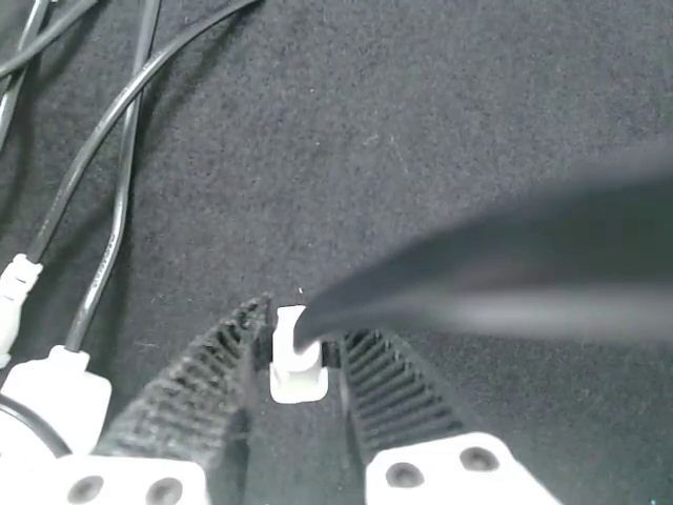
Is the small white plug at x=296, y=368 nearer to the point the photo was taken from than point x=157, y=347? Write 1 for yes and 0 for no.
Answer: 1
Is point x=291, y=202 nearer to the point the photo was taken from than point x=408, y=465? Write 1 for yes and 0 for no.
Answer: 0
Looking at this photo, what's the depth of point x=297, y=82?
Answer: About 6.8 inches.
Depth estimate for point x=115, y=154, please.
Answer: About 6.8 inches.
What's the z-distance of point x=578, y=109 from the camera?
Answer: About 6.5 inches.
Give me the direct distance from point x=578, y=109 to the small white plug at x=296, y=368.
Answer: About 5.1 inches.
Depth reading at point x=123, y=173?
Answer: About 6.8 inches.
